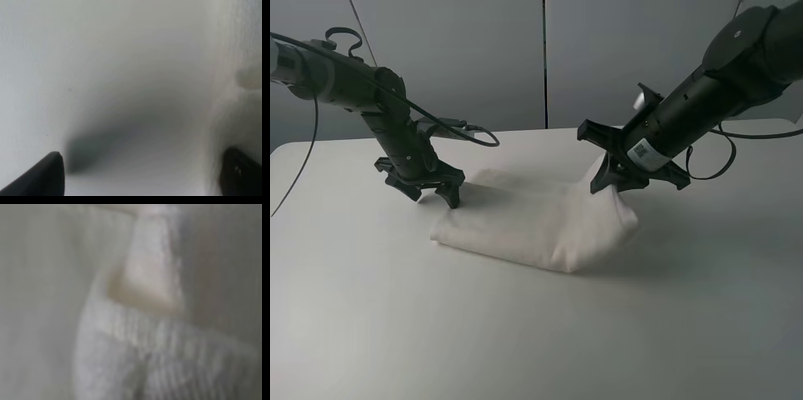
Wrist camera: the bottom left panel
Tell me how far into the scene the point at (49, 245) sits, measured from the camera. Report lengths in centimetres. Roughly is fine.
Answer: 23 centimeters
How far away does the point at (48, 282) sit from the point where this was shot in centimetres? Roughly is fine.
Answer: 24 centimeters
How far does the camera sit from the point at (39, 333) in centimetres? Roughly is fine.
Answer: 25 centimeters
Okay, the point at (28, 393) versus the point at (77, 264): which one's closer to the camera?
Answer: the point at (77, 264)
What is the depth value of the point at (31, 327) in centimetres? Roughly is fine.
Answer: 25 centimeters
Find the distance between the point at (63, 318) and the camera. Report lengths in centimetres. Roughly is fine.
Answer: 24 centimeters
